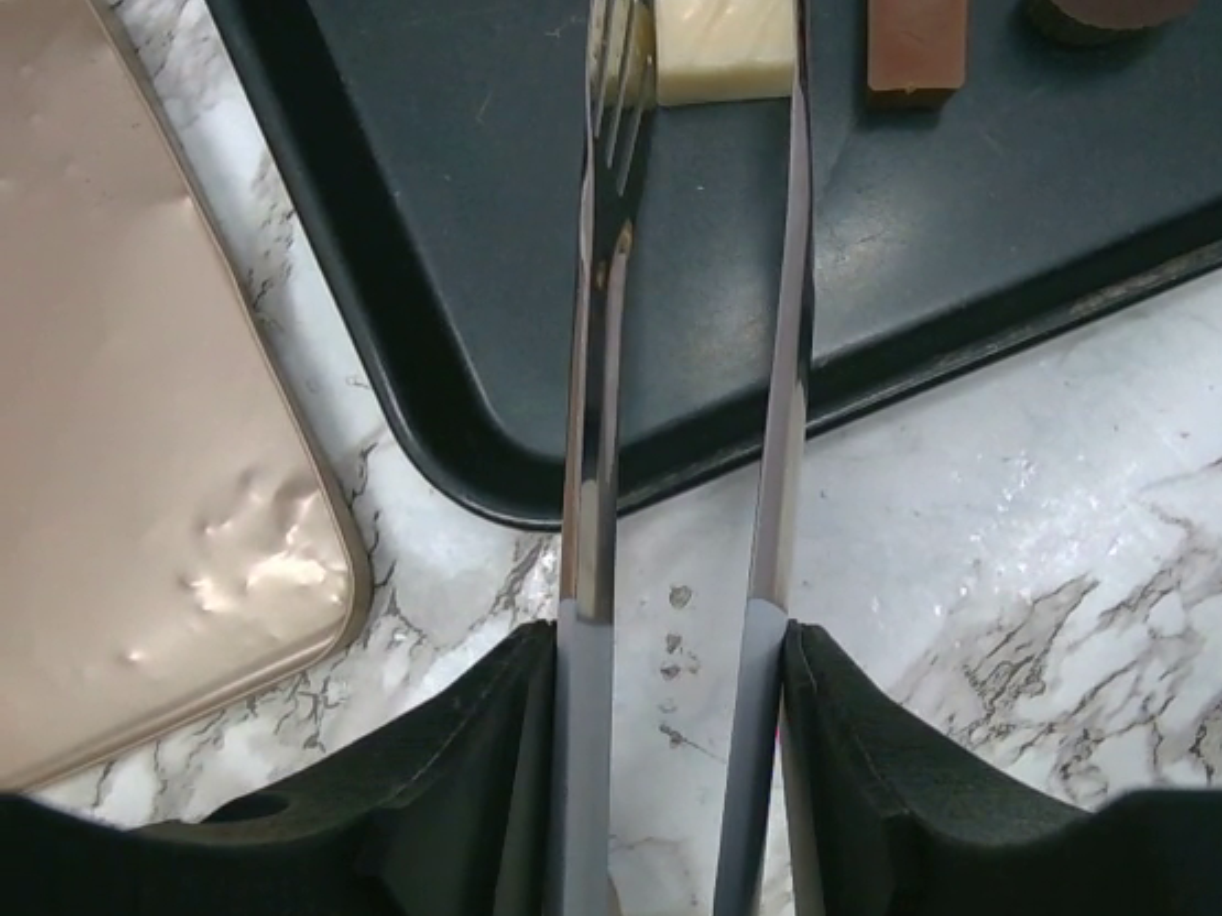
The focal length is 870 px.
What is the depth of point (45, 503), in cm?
21.7
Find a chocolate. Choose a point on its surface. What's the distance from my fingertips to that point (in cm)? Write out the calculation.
Where the fingertips would meet: pixel (672, 644), depth ≈ 14.9 cm
Chocolate: pixel (917, 34), depth ≈ 18.7 cm
Forward = object depth - fingertip depth = 18.7 - 14.9 = 3.8 cm
Right of the fingertips ≈ 5.2 cm
Down from the fingertips ≈ -12.8 cm
Total distance = sqrt(forward^2 + right^2 + down^2) = sqrt(3.8^2 + 5.2^2 + (-12.8)^2) = 14.3 cm
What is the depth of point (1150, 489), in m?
0.210
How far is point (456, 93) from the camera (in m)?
0.207
